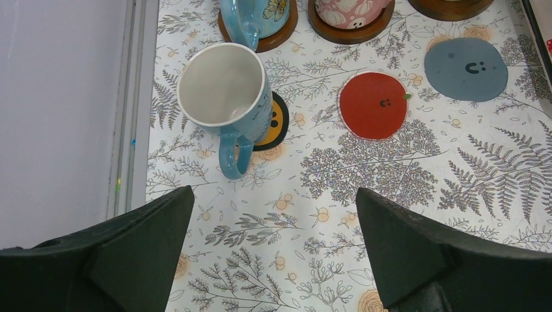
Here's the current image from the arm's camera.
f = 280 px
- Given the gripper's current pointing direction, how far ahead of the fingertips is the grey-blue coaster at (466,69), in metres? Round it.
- 0.20 metres.
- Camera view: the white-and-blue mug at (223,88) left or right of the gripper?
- Left.
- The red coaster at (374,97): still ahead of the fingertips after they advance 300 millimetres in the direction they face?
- No.
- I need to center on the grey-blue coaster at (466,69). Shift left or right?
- Right.
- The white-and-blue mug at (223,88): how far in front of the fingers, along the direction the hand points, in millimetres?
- 174 millimetres.
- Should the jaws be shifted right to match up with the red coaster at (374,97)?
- Yes.
